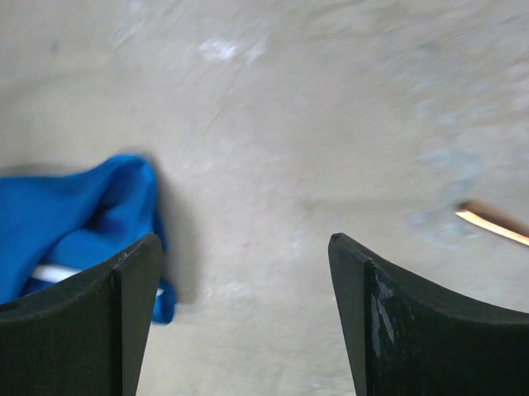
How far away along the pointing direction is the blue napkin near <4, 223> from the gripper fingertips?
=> Close to 0.077m.
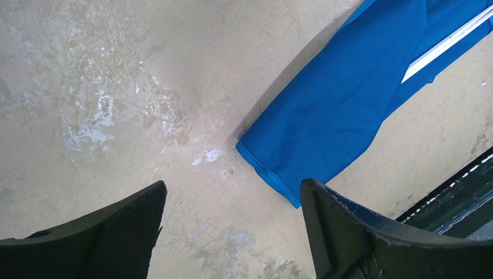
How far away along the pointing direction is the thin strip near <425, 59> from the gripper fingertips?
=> Close to 0.137m.
